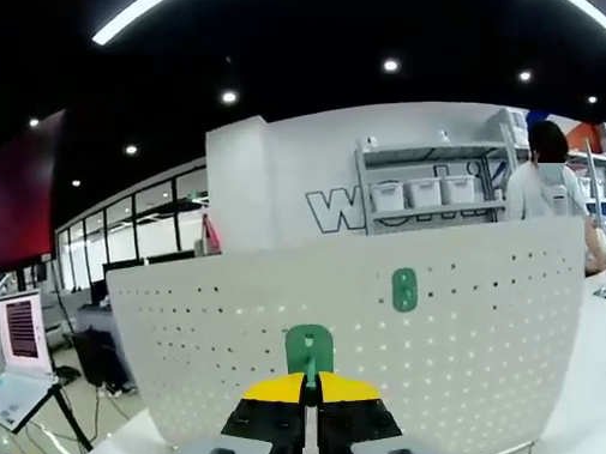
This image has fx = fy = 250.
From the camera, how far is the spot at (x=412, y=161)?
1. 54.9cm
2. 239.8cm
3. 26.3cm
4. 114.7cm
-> 2
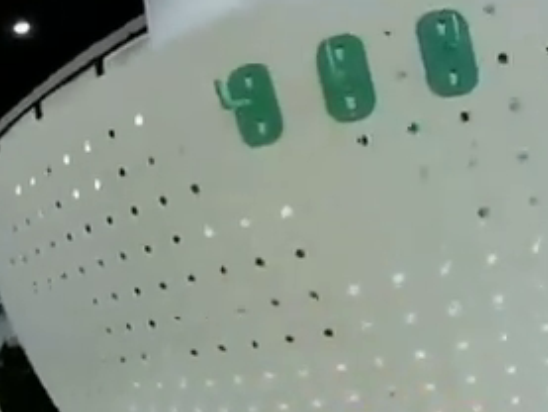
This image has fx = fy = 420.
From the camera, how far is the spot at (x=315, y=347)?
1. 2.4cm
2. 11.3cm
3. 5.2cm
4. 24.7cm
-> 4
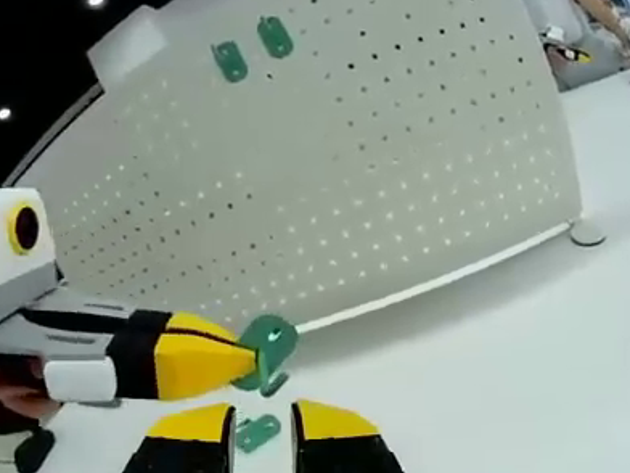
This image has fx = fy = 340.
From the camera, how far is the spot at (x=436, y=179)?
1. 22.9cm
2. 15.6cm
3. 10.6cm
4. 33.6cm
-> 4
